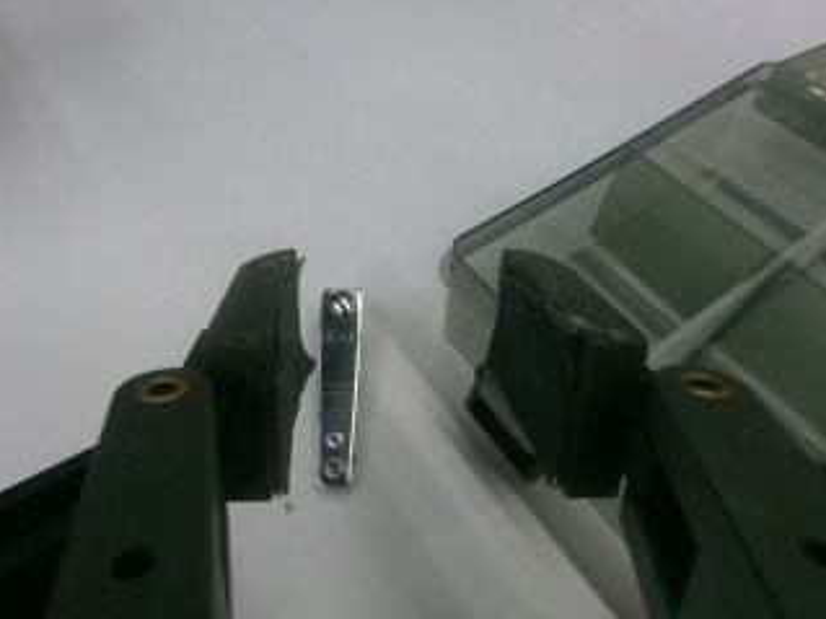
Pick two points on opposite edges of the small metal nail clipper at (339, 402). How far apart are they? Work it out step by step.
Physical size ≈ 5.6 cm
Edges: (337, 486), (342, 289)
Size in the image = sqrt((342 - 337)^2 + (486 - 289)^2) = 197 px
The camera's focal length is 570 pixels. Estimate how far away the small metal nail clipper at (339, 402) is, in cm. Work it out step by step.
Depth = focal length * physical size / size in the image = 570 * 5.6 / 197 = 16.2 cm
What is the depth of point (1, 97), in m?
0.248
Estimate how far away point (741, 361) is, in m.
0.157
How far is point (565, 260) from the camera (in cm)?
18.2
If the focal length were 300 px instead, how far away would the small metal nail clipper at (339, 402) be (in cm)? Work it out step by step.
Depth = focal length * physical size / size in the image = 300 * 5.6 / 197 = 8.5 cm
